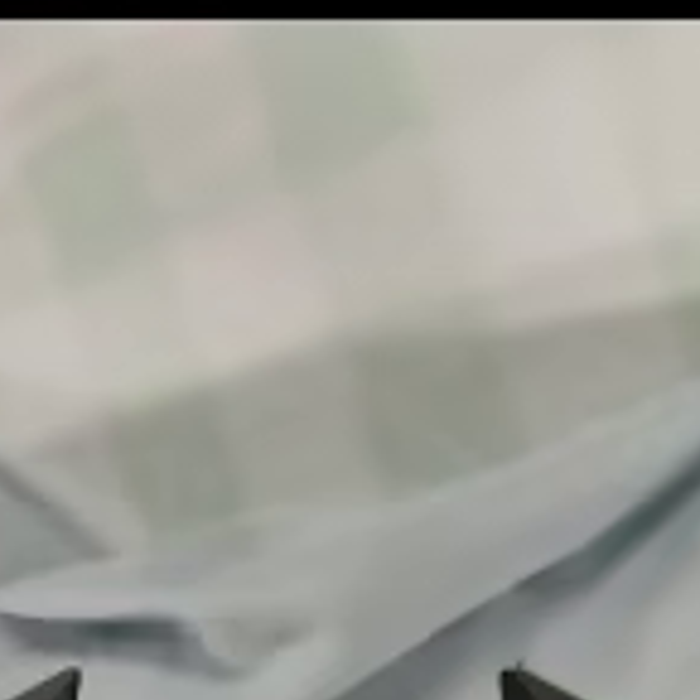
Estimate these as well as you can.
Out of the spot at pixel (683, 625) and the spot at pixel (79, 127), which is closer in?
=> the spot at pixel (683, 625)
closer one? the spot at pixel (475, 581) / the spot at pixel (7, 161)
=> the spot at pixel (475, 581)
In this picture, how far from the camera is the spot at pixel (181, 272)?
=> 309 mm
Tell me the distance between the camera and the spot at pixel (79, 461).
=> 326 mm
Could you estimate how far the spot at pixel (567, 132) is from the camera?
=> 261 mm
